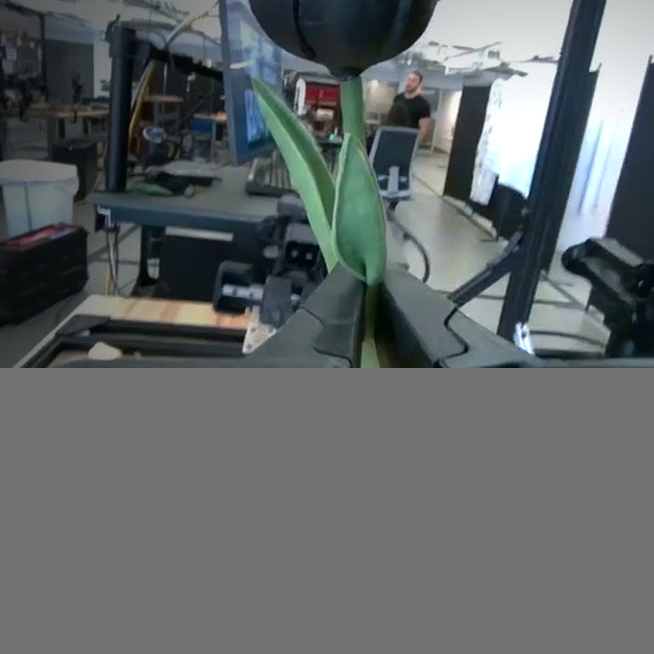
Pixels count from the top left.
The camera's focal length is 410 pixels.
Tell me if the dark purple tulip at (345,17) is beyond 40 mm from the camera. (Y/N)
Y.
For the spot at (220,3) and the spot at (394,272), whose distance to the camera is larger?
The spot at (220,3).
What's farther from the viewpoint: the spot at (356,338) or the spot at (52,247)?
The spot at (52,247).
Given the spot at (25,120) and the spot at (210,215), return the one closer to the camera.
The spot at (210,215).
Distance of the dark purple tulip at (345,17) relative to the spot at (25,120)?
About 4832 mm.
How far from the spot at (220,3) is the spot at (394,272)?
About 928 mm.
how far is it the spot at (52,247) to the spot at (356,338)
About 2524 mm.
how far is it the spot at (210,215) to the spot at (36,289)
About 1692 mm.
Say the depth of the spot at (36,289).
About 2050 mm.
